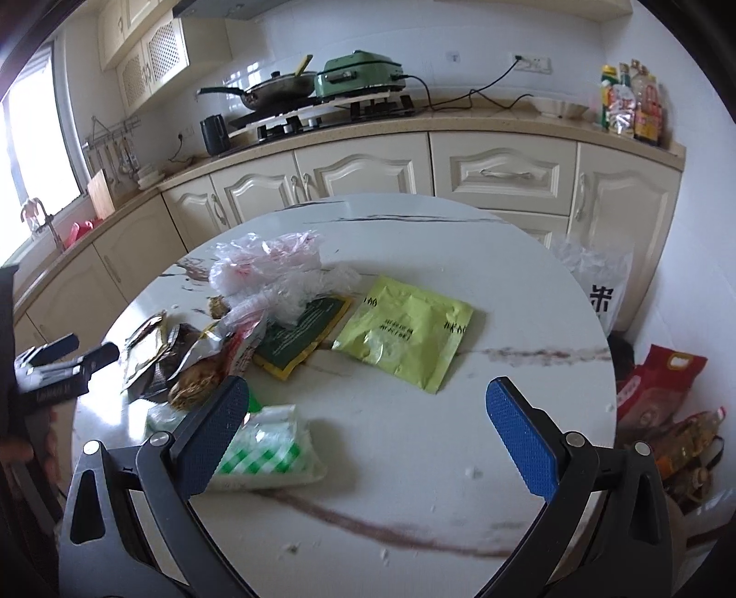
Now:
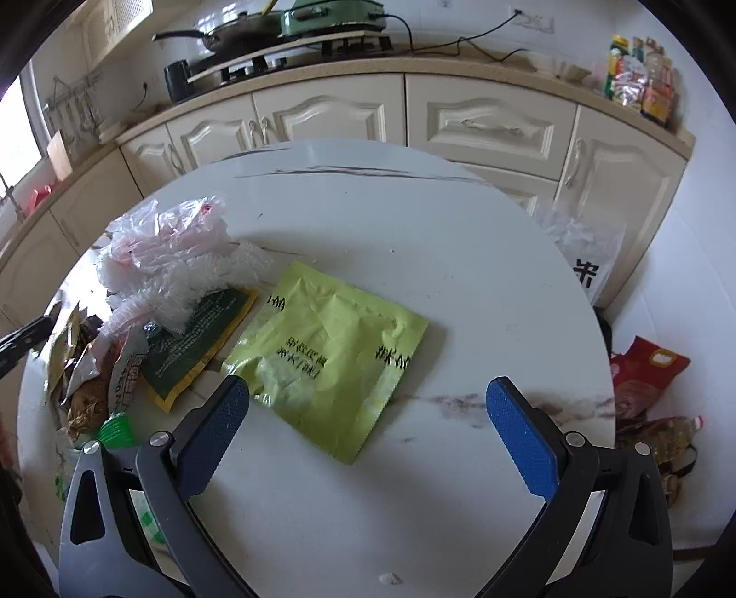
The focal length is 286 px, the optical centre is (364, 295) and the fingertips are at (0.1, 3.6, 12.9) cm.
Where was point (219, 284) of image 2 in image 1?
[325, 290]
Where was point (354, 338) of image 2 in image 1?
[429, 317]
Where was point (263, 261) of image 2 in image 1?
[354, 277]
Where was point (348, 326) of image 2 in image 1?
[424, 311]
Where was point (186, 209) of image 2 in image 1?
[289, 239]
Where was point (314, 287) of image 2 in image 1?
[396, 291]
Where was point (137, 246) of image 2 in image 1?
[254, 261]
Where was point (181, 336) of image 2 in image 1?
[294, 327]
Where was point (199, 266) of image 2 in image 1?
[309, 277]
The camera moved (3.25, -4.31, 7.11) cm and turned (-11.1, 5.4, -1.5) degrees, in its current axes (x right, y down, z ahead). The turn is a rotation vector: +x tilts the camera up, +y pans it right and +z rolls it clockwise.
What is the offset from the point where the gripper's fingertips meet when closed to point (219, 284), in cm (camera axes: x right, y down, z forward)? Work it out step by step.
Same point in image 1: (325, 290)
Lens distortion: too large to triangulate
Depth by eye: about 15.6 cm
Right of the camera: about -8.7 cm
Down from the camera: about -0.7 cm
Offset = (right, down, depth) - fingertips = (-8.7, -0.7, 15.6) - (0.1, 3.6, 12.9) = (-8.8, -4.3, 2.7) cm
Between the fingers? no
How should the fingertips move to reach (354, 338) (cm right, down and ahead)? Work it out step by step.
Same point in image 1: (429, 317)
Lens distortion: small
Corrected for the turn = (429, 317) rotated by (11.1, -5.4, 1.5) degrees = (401, 263)
Parallax in y = 263 - 338 = -75 px
Pixels from centre = 263 - 295 = -32 px
Depth = (focal length * move down - pixels from centre * move ahead) / parallax = (286 * (-4.31) - (-32) * 7.11) / (-75) = (-1232.66 - (-227.52)) / (-75) = -1005.14 / (-75) = 13.4 cm
Right of the camera = (x - centre x) * depth / focal length = (354 - 364) * 13.4 / 286 = -0.5 cm
Down from the camera = (y - centre y) * depth / focal length = (338 - 295) * 13.4 / 286 = 2.0 cm
Offset = (right, down, depth) - fingertips = (-0.5, 2.0, 13.4) - (0.1, 3.6, 12.9) = (-0.6, -1.6, 0.5) cm
Between the fingers? maybe
